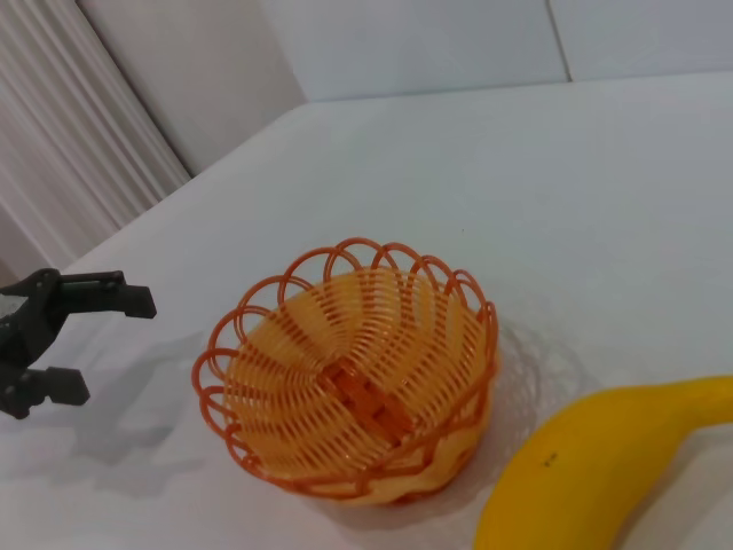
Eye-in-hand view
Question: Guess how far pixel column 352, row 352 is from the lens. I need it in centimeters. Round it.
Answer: Approx. 35 cm

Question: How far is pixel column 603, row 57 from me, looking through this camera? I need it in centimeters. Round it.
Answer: Approx. 49 cm

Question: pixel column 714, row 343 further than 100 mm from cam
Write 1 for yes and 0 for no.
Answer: 1

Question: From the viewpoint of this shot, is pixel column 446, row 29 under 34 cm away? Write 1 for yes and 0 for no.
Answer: 0

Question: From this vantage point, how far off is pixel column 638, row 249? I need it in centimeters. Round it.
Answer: Approx. 33 cm

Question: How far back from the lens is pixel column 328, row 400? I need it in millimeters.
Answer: Approx. 331 mm

